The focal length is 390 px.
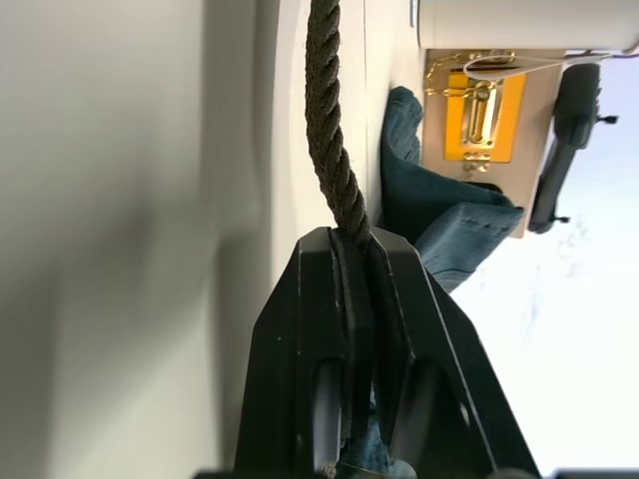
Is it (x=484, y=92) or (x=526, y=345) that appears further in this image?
(x=526, y=345)

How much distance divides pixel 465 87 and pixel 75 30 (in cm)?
42.1

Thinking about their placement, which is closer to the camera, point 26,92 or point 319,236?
point 26,92

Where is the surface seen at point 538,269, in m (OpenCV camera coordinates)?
(0.367, 0.052, 0.646)

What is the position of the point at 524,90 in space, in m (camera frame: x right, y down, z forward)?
(0.209, -0.149, 0.391)

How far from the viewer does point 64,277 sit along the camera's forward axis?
64mm

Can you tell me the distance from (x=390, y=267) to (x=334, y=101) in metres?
0.036

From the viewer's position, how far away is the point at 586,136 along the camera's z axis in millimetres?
393

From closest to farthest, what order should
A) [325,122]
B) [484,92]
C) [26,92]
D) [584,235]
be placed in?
[26,92]
[325,122]
[484,92]
[584,235]

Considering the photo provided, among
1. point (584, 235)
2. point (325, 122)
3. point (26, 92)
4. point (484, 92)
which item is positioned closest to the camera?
point (26, 92)

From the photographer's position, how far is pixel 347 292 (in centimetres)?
6.7

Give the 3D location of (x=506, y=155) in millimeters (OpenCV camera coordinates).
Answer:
(210, -92, 433)

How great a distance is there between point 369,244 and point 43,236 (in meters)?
0.057

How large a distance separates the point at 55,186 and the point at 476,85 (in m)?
0.430

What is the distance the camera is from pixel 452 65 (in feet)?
1.326

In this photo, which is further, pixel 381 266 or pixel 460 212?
pixel 460 212

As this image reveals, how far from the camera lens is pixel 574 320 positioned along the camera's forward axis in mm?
666

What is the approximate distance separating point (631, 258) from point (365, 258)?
0.680 metres

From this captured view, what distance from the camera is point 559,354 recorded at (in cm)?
70.6

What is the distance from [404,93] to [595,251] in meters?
0.487

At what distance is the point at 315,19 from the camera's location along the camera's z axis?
78 mm

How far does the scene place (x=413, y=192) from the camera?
0.258 meters

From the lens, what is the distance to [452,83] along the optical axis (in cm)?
41.6
